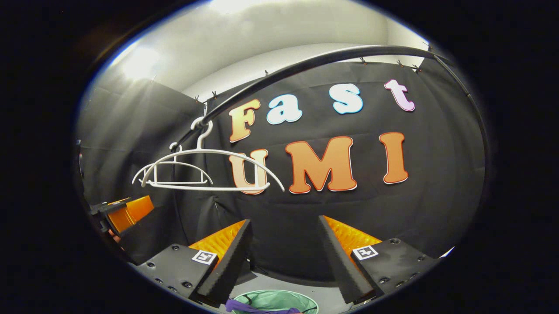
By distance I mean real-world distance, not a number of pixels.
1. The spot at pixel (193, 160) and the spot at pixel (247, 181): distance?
43.4 cm
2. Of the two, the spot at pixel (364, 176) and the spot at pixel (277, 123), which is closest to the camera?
the spot at pixel (364, 176)
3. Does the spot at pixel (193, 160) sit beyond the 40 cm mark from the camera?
yes
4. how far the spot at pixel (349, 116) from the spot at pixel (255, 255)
115.4 cm
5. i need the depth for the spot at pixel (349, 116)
67.5 cm
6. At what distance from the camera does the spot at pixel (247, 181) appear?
84.2 cm
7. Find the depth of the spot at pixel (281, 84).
84.7 cm
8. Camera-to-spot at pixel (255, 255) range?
73.6 cm
